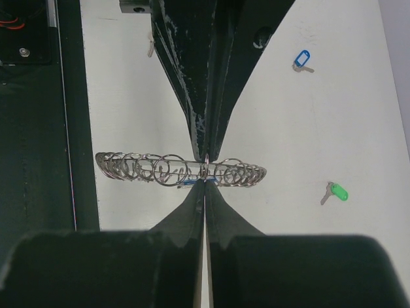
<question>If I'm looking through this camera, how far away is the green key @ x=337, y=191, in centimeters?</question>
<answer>52.9</answer>
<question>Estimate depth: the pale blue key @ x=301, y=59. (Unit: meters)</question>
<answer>0.548</answer>
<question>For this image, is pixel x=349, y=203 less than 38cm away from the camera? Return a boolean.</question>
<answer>False</answer>
